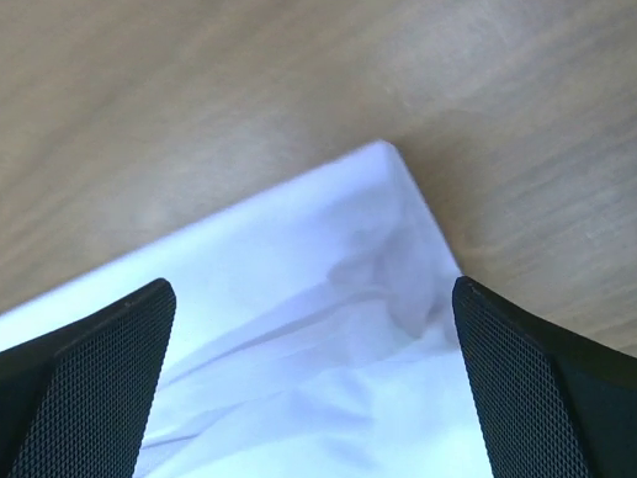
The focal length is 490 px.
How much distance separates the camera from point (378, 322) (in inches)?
8.40

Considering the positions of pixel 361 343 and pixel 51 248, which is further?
pixel 51 248

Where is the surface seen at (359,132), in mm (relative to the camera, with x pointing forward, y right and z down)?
(196, 17, -44)

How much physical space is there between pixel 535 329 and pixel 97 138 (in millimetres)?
199

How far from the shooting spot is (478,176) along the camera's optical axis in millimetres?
191

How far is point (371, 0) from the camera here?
184 millimetres

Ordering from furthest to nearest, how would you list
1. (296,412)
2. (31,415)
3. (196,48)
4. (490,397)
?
(296,412), (196,48), (490,397), (31,415)

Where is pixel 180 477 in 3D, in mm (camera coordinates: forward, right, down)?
(253, -71, 123)

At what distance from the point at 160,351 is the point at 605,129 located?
175mm

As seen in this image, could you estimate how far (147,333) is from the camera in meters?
0.13

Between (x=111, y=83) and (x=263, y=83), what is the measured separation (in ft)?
0.23

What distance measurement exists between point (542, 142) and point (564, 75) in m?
0.03

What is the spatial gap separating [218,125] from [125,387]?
0.12m

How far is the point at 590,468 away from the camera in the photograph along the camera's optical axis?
2.79 inches

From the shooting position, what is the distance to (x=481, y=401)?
0.404ft

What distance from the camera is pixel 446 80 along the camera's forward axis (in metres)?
0.18

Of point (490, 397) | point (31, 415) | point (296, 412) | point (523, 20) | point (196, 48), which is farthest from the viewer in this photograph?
point (296, 412)

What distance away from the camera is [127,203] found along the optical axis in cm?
22.4

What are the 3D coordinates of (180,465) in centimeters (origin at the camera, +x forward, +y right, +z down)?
(25.2, -7.1, 11.6)

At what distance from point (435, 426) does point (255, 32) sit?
187 mm

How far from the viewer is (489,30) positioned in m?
0.18

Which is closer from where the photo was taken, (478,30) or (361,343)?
(478,30)
